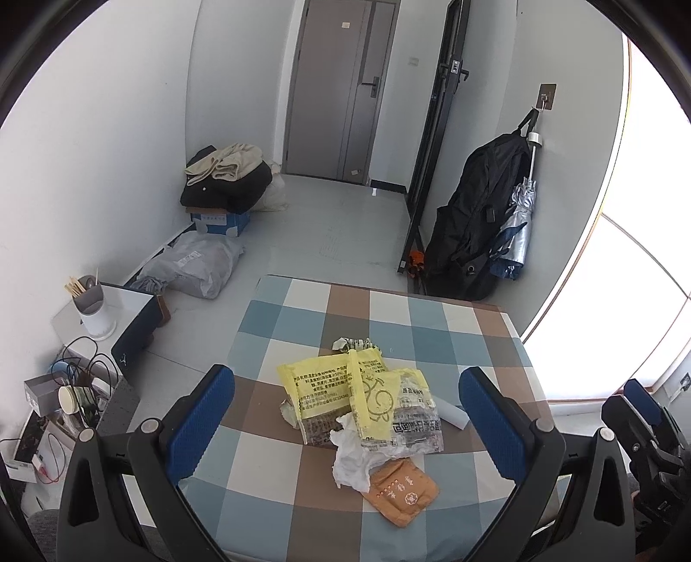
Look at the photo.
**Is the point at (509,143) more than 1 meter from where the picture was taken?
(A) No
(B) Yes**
(A)

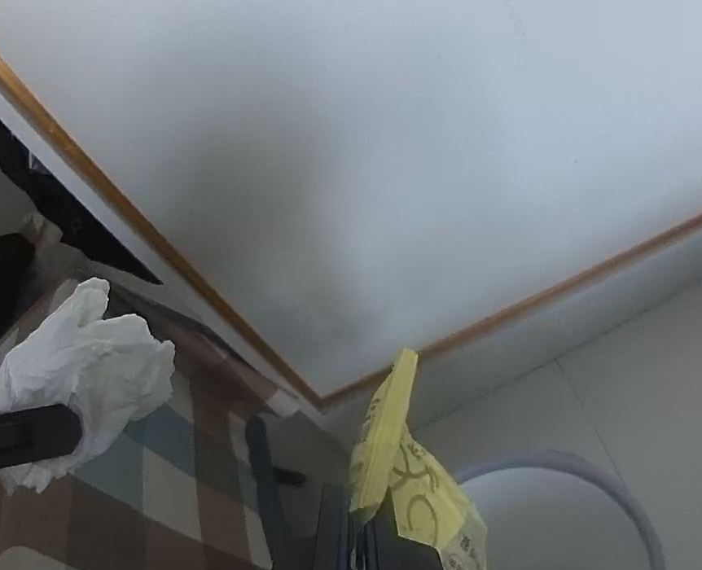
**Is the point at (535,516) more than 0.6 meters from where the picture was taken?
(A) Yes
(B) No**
(B)

